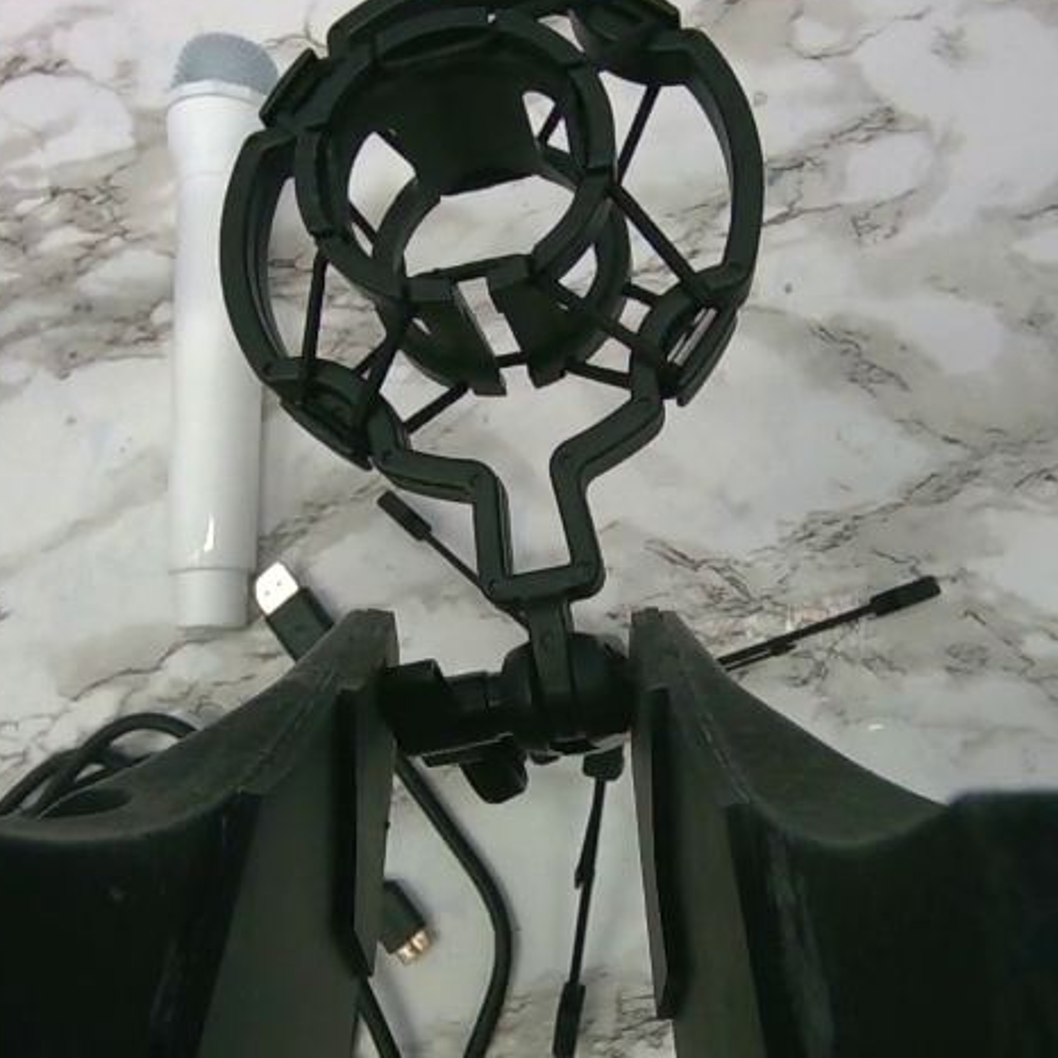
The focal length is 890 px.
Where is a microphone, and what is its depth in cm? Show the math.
Pixel: (223, 80)
Edges: (199, 624), (223, 35)
Span in pixels = √((223 - 199)² + (624 - 35)²) = 589 px
True span ≈ 22.8 cm
Distance = focal length × true span / span in pixels = 890 × 22.8 / 589 = 34.5 cm
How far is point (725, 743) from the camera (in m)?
0.088
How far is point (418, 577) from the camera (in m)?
0.335
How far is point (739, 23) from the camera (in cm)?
36.9
